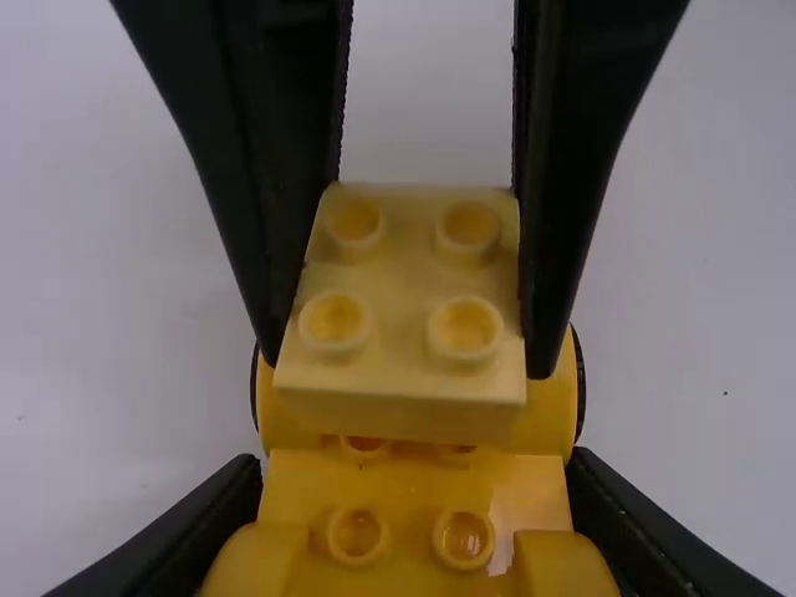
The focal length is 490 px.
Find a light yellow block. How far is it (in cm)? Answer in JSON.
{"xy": [361, 370], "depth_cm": 6.6}
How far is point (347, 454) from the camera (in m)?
0.079
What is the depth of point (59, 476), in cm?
10.2
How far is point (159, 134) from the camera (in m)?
0.170
